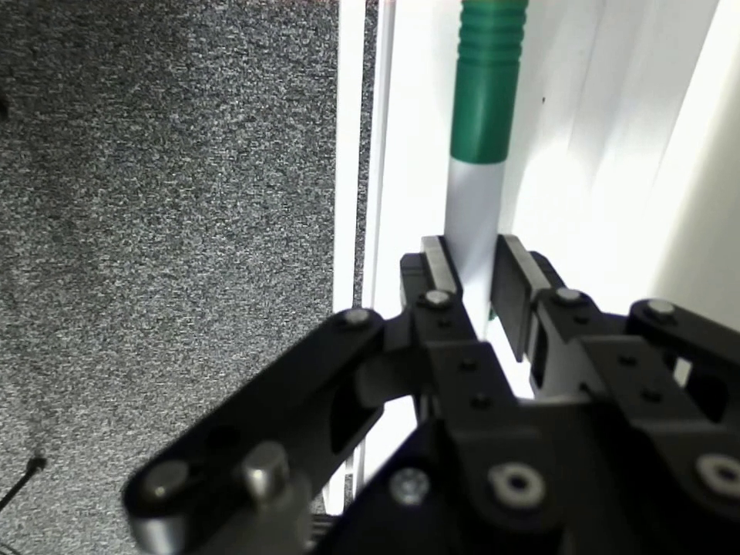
the green cap seen at [486, 115] z-depth (mm) = 148
closer to camera (point [482, 351] vs point [40, 495]) = point [482, 351]
Distance (the green cap seen at [486, 115], point [156, 215]) (mm) = 788
point [553, 47] depth (mm) = 177
